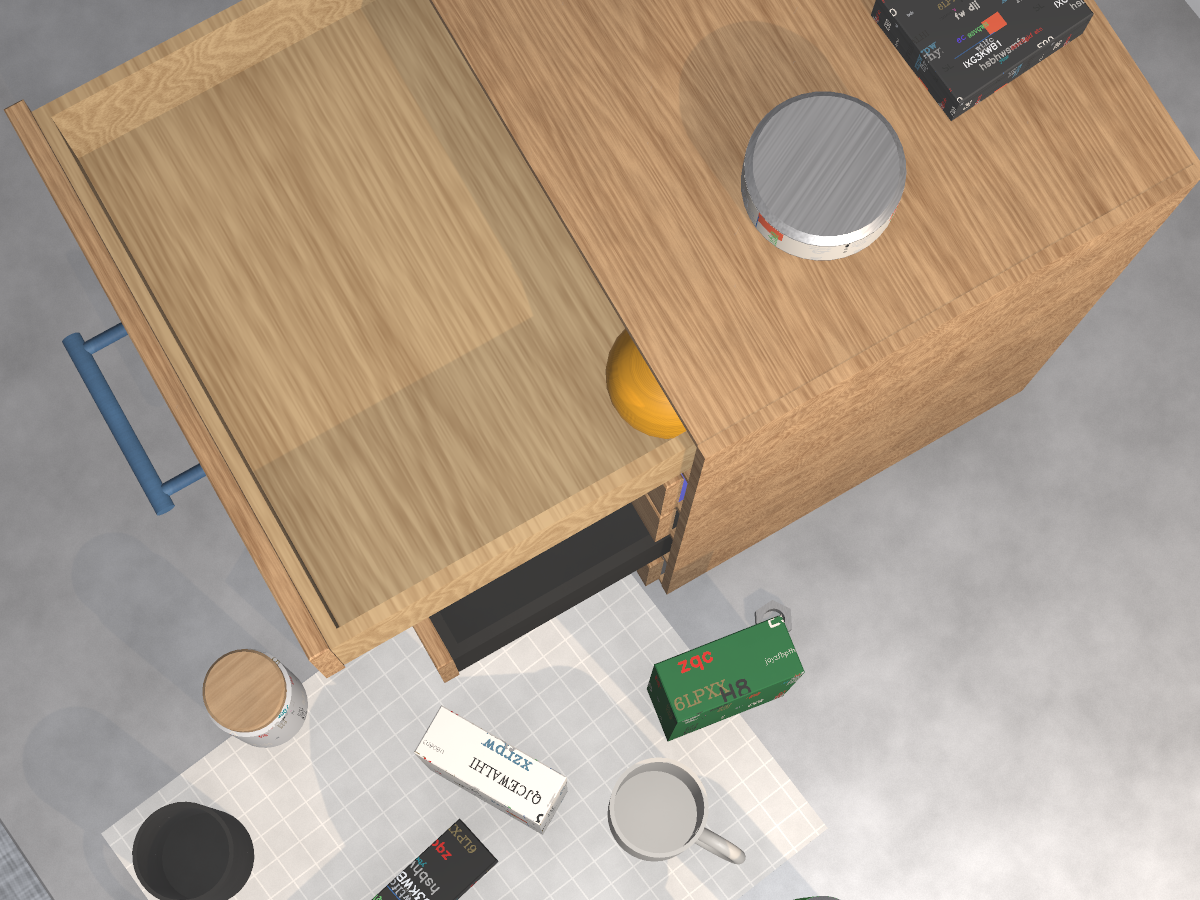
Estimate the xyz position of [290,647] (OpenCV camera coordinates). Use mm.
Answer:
(-228, 145, 1689)

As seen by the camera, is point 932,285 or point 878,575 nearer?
point 932,285

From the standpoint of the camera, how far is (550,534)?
4.102 ft

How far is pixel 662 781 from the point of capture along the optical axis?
1.668 metres

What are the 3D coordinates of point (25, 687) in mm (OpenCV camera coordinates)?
(-421, 174, 1681)

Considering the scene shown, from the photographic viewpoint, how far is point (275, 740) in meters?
1.633

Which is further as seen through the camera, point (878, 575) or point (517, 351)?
point (878, 575)

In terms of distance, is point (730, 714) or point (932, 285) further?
point (730, 714)

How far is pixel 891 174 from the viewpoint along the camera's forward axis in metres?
1.198

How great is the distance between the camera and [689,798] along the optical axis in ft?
5.465

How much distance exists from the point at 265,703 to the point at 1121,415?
674 mm

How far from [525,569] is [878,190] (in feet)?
1.613

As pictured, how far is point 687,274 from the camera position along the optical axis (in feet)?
4.010

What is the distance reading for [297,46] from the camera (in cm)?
134.8

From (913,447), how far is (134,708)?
0.602 metres

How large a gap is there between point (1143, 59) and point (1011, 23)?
1.995ft

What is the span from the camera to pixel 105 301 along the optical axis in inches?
68.53
